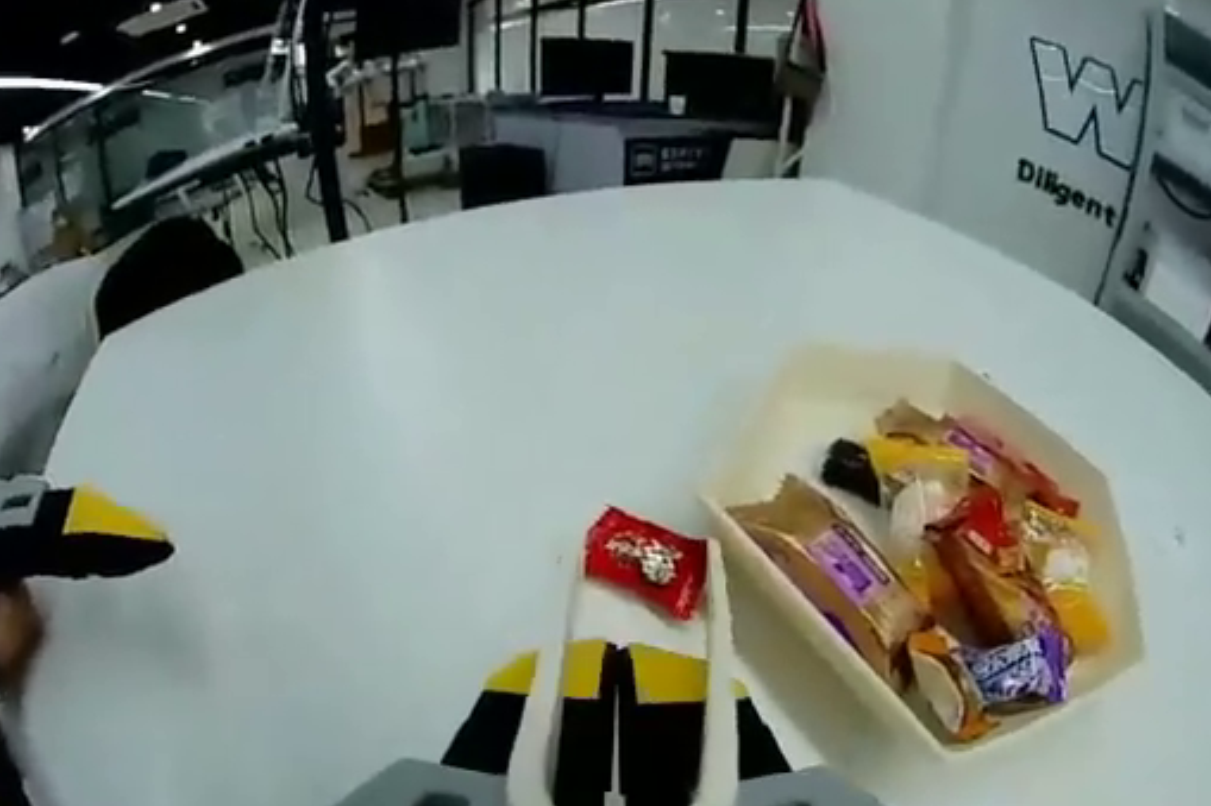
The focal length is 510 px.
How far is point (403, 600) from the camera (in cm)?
15.8
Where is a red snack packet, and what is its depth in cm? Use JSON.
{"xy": [638, 557], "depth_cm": 16.2}
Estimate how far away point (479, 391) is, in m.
0.254
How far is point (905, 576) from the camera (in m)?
0.143
